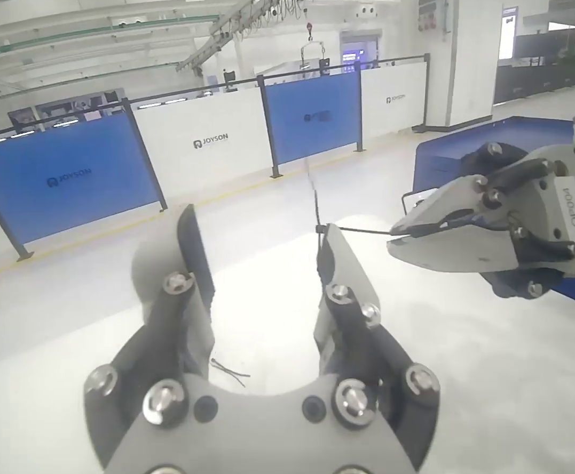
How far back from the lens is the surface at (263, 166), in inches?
About 127.8 in from the camera.

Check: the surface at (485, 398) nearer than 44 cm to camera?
Yes

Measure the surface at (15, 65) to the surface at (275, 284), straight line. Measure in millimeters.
That's roughly 5956 mm.

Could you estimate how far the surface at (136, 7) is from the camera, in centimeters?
The surface at (136, 7) sits about 369.4 cm away.

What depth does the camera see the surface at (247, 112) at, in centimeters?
About 289.2 cm.

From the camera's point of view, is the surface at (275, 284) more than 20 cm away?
Yes

